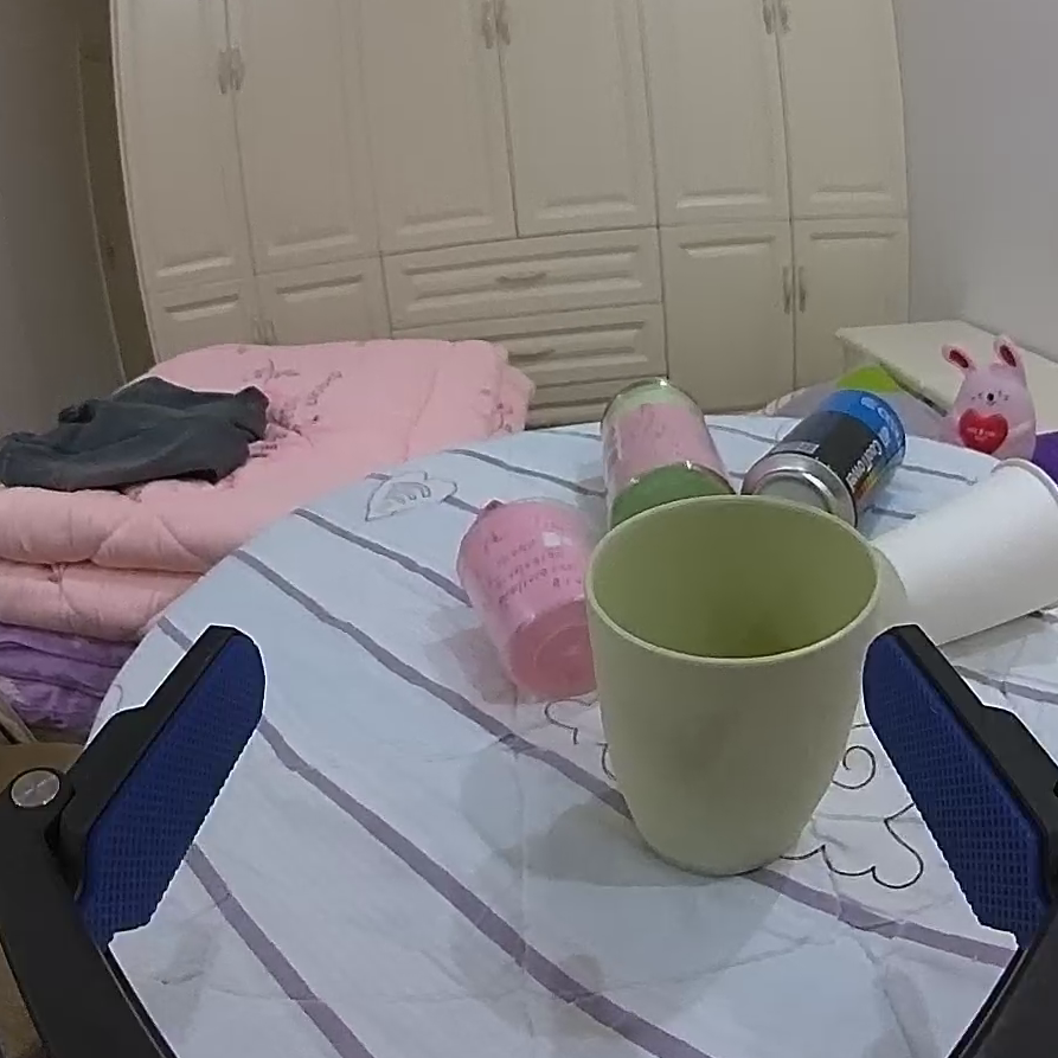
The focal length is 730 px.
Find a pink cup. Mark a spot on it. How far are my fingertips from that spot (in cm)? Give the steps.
Where the fingertips would meet: at (557, 612), depth: about 13.1 cm
Pink cup: at (525, 553), depth: about 29.5 cm
Ahead = object depth - fingertip depth = 29.5 - 13.1 = 16.4 cm
Right of the fingertips: about -1.3 cm
Down from the fingertips: about 1.9 cm
Distance = sqrt(ahead^2 + right^2 + down^2) = sqrt(16.4^2 + (-1.3)^2 + 1.9^2) = 16.6 cm
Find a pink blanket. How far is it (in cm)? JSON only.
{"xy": [97, 564], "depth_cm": 85.6}
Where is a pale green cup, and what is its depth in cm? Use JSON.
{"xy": [729, 613], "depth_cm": 22.6}
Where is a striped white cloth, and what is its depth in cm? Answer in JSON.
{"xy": [420, 955], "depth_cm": 16.7}
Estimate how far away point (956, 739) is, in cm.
7.6
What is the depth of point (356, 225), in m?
1.98
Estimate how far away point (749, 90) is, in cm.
187.6
